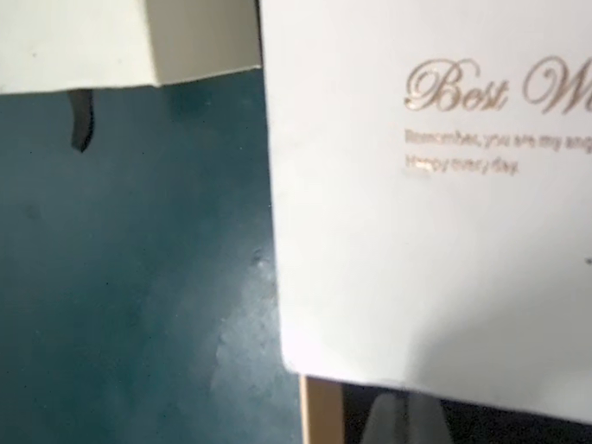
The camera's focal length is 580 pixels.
the depth at the white sleeve @ (580, 100)?
a. 19.0 cm
b. 12.6 cm
c. 28.7 cm
d. 8.3 cm
-> d
Estimate the camera's range to the surface at (31, 371).
a. 39.5 cm
b. 21.6 cm
-> b
Please tell me whether the surface at (412, 141) or the surface at (192, 358) is farther from the camera.
a. the surface at (192, 358)
b. the surface at (412, 141)
-> a
So how far away from us is the surface at (388, 205) in this picture?
a. 38.6 cm
b. 19.7 cm
c. 75.5 cm
d. 10.1 cm
-> d
Give me the range from the camera to the surface at (2, 68).
a. 13.4 cm
b. 9.5 cm
-> a
Is the surface at (238, 180) farther from the camera than the surface at (583, 38), or is it the other way around?
a. the surface at (583, 38)
b. the surface at (238, 180)
-> b
I want to know how far the white sleeve @ (580, 100) is from the surface at (238, 180).
a. 9.7 cm
b. 18.0 cm
-> a
distance the surface at (31, 371) and the surface at (388, 205)
a. 9.2 cm
b. 15.9 cm
c. 27.5 cm
d. 47.4 cm
-> b
